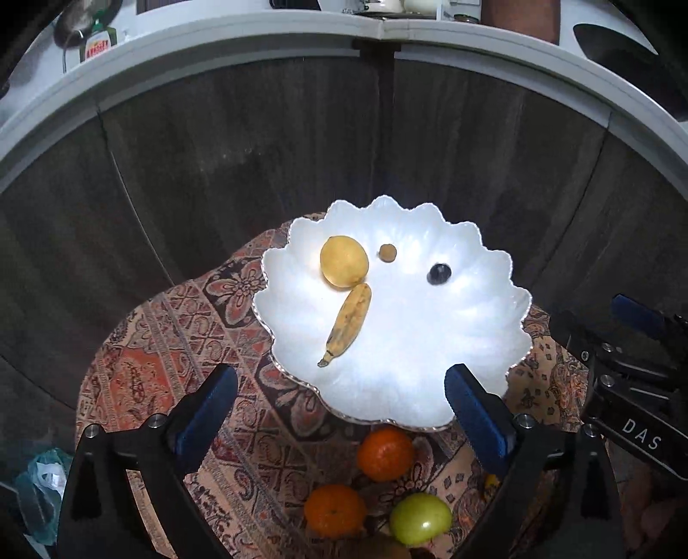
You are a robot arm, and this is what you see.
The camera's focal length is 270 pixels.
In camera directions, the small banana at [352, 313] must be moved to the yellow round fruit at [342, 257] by 0.4 inches to the left, 2.3 inches up and 1.0 inches forward.
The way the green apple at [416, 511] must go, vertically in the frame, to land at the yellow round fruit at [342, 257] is up.
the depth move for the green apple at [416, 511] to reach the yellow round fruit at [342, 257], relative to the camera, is farther
